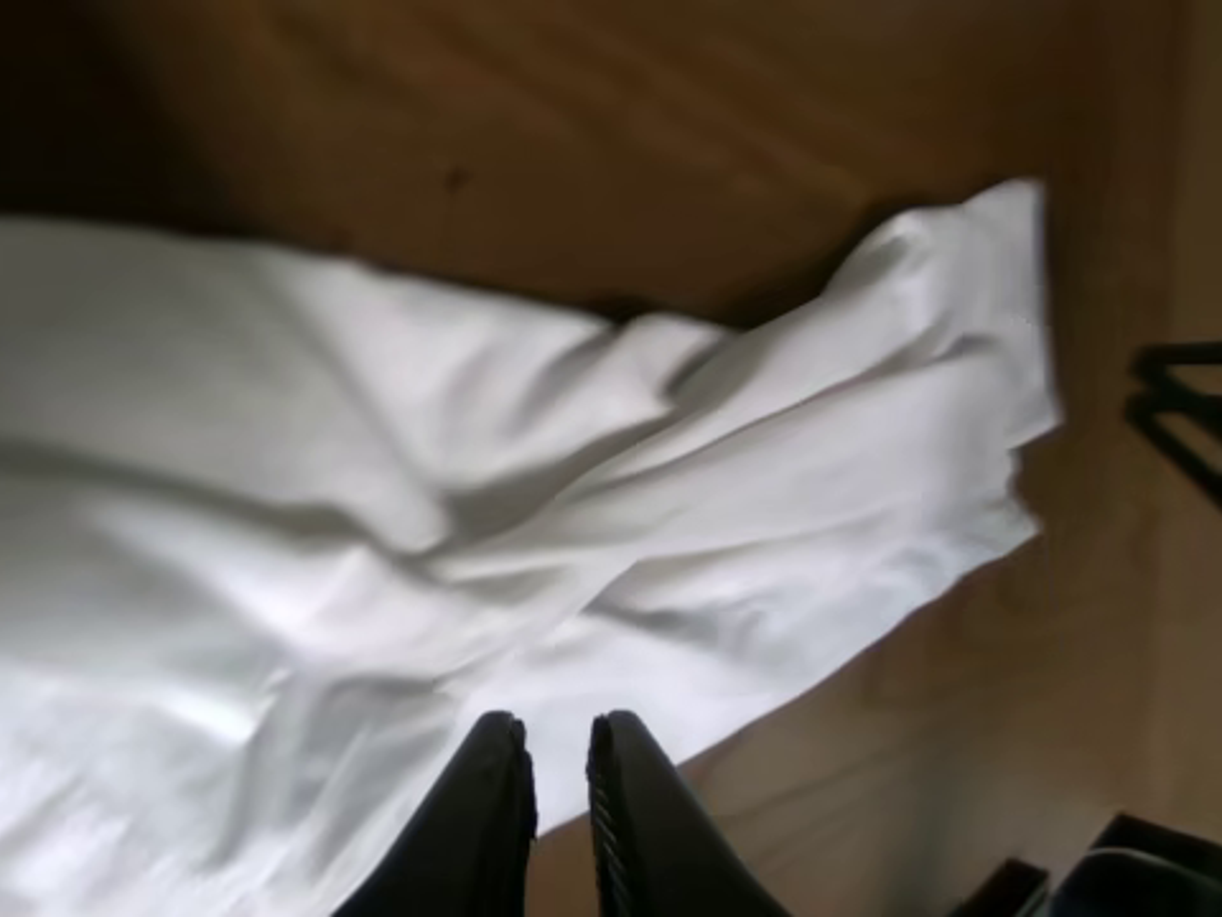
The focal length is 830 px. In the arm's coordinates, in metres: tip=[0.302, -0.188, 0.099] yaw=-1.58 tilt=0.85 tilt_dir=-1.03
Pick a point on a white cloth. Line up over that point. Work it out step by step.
White cloth: at (217, 508)
Where the gripper would land: (193, 597)
Offset right in the image: about 0.005 m
Offset up in the image: about 0.019 m
Image right, in the arm's axes = (cos(yaw), sin(yaw)) = (cos(-1.58), sin(-1.58)) = (-0.009, -1.000)
Image up, in the arm's axes = (-sin(yaw), cos(yaw)) = (1.000, -0.009)
Move = offset right * image right + offset up * image up = 0.005 * (-0.009, -1.000) + 0.019 * (1.000, -0.009) = (0.019, -0.005) m
New position = tip + move = (0.302, -0.188) + (0.019, -0.005) = (0.321, -0.193) m
Distance to move = sqrt(0.019^2 + (-0.005)^2) = 0.01965 m
Lined up to begin with (within 0.02 m)? 0.01965 < 0.02, so yes
